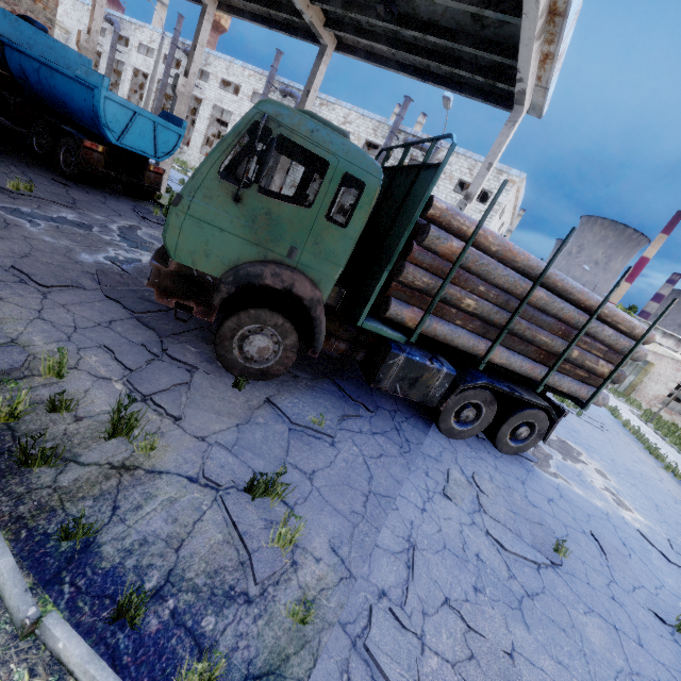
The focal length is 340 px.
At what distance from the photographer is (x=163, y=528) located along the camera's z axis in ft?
9.41

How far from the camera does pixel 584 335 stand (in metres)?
6.48

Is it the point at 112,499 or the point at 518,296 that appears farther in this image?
the point at 518,296

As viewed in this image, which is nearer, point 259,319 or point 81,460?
point 81,460

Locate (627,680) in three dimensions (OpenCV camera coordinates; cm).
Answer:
(309, 366, 366)

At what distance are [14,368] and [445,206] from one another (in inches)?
209

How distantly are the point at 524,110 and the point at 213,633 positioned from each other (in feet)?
41.7

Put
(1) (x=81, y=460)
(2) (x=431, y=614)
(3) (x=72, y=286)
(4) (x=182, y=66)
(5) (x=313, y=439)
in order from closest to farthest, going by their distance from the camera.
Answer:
(1) (x=81, y=460)
(2) (x=431, y=614)
(5) (x=313, y=439)
(3) (x=72, y=286)
(4) (x=182, y=66)

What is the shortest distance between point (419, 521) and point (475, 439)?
3667 mm

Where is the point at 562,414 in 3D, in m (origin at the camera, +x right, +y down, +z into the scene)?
(4.76, 1.59, 7.31)

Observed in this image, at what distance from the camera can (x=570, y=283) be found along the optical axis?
562cm

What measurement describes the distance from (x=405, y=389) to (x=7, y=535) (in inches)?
194

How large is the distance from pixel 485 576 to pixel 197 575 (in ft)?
10.9

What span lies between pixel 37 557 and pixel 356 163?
483 cm

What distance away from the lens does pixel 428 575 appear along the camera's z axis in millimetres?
3645

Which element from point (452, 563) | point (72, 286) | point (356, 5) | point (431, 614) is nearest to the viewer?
point (431, 614)

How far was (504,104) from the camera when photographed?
10188 mm

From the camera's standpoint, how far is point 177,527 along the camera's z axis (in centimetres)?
293

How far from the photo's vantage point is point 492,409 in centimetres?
683

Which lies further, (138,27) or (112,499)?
(138,27)

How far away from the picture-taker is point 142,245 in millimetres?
8719

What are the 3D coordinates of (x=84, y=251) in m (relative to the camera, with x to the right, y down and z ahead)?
(-5.16, -1.79, 6.86)

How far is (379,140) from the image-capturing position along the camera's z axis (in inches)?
1149
